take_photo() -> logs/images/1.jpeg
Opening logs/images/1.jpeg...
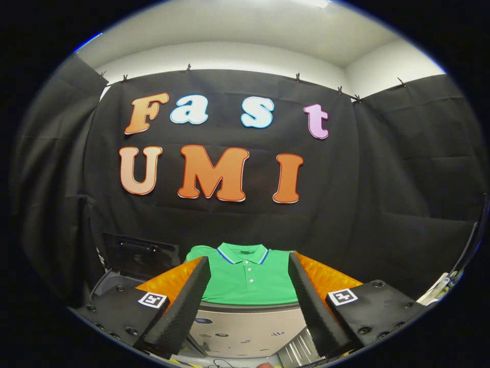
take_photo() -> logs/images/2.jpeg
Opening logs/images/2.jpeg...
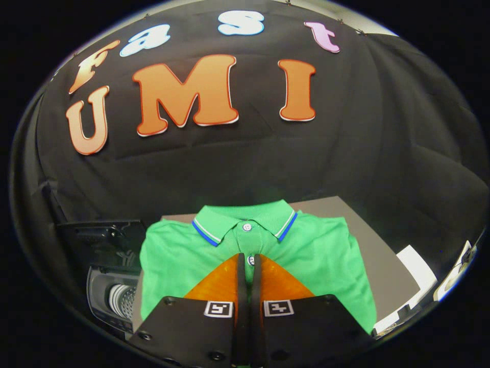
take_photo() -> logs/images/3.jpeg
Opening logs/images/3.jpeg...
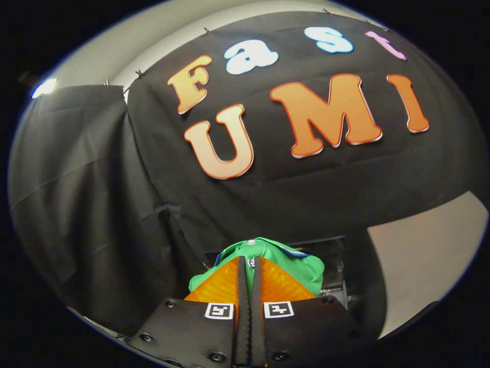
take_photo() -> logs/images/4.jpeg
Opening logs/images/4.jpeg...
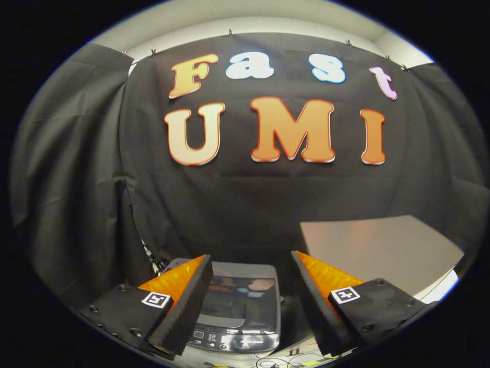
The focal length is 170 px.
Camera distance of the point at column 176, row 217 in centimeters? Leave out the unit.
81.4
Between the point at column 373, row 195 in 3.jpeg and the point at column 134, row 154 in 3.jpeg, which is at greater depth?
point at column 134, row 154 in 3.jpeg
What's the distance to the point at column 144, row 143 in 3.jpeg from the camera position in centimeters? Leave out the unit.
83.8
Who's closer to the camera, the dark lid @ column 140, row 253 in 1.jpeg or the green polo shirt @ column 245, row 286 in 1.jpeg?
green polo shirt
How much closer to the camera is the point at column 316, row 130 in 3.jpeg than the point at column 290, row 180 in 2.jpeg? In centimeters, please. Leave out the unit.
19.3
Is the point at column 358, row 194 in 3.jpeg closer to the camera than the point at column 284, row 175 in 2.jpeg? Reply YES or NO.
YES
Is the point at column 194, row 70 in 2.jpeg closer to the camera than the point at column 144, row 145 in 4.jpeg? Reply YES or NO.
YES
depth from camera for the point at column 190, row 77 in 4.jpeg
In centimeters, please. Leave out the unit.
68.6
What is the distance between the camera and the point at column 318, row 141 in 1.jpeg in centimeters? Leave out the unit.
103.1
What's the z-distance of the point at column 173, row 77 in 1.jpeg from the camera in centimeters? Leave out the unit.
91.6
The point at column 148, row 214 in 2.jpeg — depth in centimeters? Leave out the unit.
68.2
